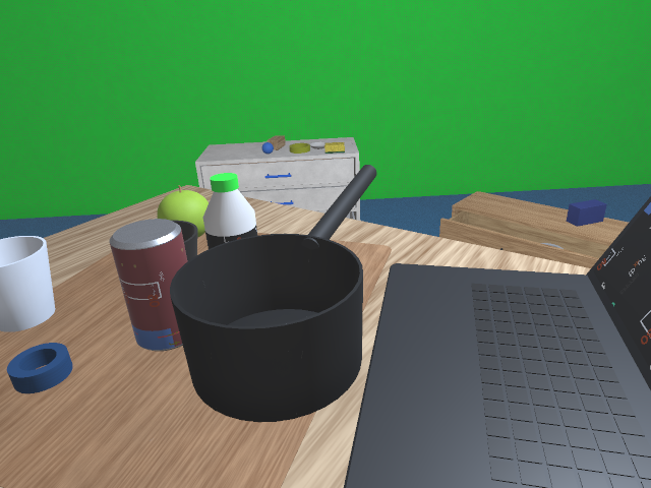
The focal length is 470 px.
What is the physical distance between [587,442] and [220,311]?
346mm

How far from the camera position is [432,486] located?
31.6 centimetres

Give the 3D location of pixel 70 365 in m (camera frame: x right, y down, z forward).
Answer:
(-0.247, 0.118, 0.458)

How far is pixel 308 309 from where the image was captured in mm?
526

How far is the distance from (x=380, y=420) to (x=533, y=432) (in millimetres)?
113

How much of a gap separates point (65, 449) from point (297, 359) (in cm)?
19.8

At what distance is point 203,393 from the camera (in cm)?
40.4

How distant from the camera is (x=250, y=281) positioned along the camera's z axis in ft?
1.675

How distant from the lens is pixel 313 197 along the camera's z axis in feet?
6.958

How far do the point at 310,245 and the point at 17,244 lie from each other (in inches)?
13.85

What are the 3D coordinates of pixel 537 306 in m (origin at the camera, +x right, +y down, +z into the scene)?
(0.224, 0.066, 0.499)

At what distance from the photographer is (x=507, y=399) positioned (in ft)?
1.258

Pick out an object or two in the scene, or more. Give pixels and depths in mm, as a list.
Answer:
- pot (270, 295): 524 mm
- can (150, 279): 440 mm
- laptop (512, 376): 405 mm

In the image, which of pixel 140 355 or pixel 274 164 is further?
pixel 274 164

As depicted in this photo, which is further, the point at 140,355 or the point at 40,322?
the point at 40,322

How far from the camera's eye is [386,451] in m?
0.342

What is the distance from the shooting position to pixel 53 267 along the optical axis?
66.5 cm

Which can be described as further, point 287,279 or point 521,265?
point 521,265
